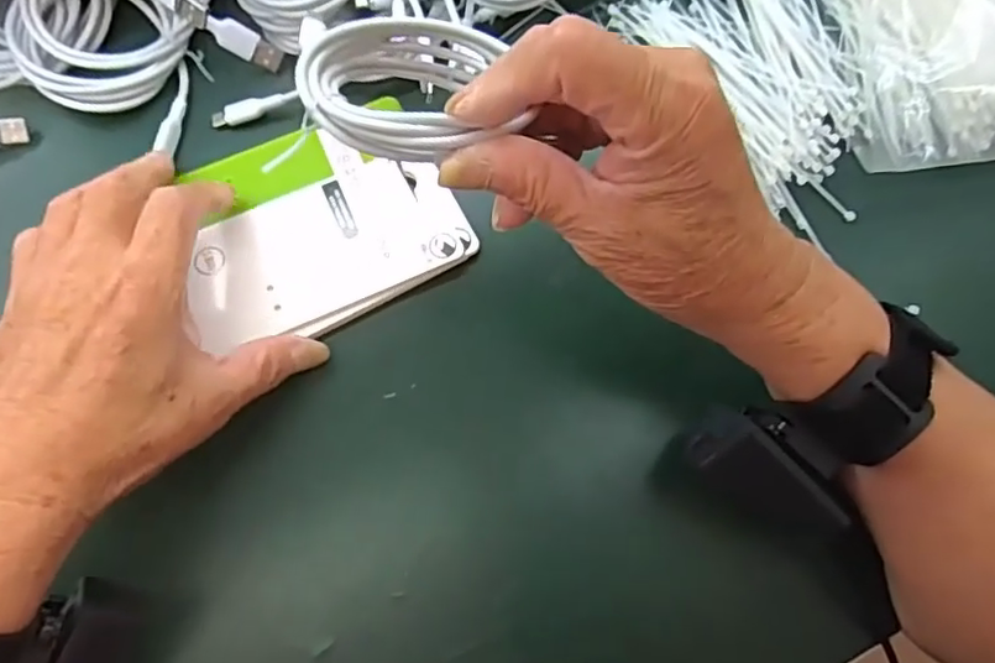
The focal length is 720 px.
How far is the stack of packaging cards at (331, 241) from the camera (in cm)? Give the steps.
Endpoints: (196, 243), (480, 243)
Actual size ≈ 14.2 cm
Apparent size = 480 - 196 = 284 px
Distance = focal length * actual size / apparent size = 720 * 14.2 / 284 = 36.0 cm
